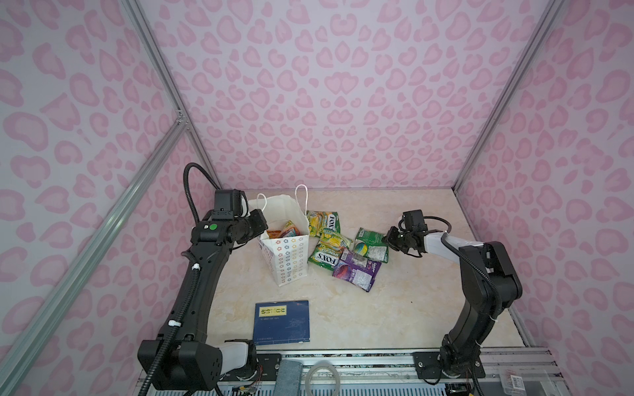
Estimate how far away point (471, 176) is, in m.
1.17
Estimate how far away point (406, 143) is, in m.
1.08
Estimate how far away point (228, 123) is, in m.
0.99
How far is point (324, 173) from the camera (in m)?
1.20
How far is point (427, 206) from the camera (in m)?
1.19
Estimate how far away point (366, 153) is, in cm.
111.3
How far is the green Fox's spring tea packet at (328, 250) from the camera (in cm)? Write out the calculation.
Edges: (316, 244), (340, 255)
Actual span: about 10.6 cm
Span in the image = sqrt((340 - 316)^2 + (255 - 244)^2) = 26 px
Focal length: about 250 px
Distance from the camera = focal length * actual span / span in the image = 250 * 10.6 / 26 = 101.9 cm
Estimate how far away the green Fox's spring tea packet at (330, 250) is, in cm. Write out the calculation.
Edges: (322, 268), (338, 232)
Actual span: about 15.7 cm
Span in the image = sqrt((338 - 322)^2 + (268 - 232)^2) = 39 px
Distance from the camera = focal length * actual span / span in the image = 250 * 15.7 / 39 = 100.6 cm
